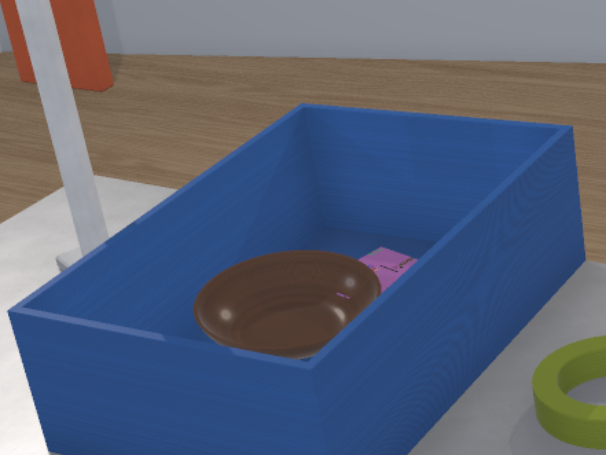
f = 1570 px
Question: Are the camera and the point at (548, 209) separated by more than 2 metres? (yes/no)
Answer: No

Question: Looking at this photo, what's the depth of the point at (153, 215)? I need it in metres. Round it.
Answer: 1.2 metres

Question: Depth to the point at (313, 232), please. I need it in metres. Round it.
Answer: 1.4 metres

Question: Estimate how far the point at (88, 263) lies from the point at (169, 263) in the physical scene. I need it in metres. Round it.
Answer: 0.1 metres

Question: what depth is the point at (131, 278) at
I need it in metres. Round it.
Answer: 1.2 metres

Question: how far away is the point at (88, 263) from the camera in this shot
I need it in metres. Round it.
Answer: 1.2 metres

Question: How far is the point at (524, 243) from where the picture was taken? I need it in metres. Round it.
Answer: 1.2 metres

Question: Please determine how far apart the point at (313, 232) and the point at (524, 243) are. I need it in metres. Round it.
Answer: 0.3 metres

